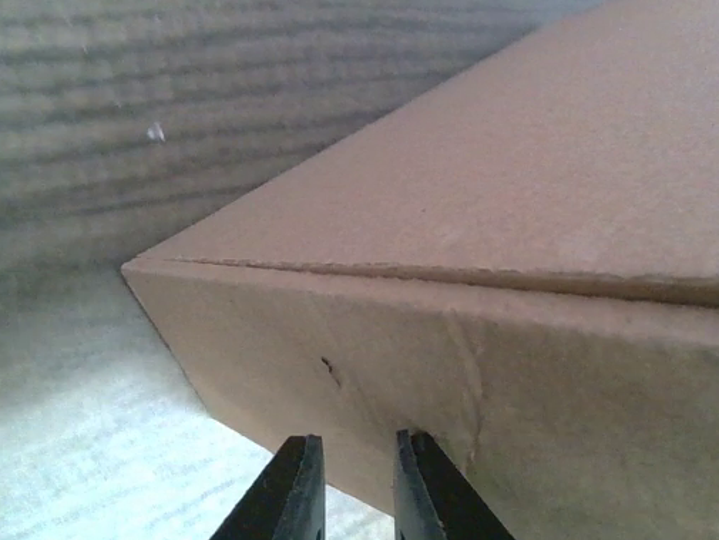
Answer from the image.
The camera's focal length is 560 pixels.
[request] Estimate how far from the lens the point at (507, 449) is.
[reply] The camera is 8cm from the point at (507, 449).
[request] Estimate how far from the lens the point at (638, 183) is.
[reply] The camera is 7cm from the point at (638, 183).
[request] Estimate how far from the lens the point at (585, 237) is.
[reply] The camera is 7cm from the point at (585, 237).
[request] Estimate how far from the lens the point at (33, 344) is.
[reply] The camera is 16cm from the point at (33, 344).
[request] Estimate how far from the lens the point at (386, 71) is.
[reply] The camera is 24cm from the point at (386, 71).
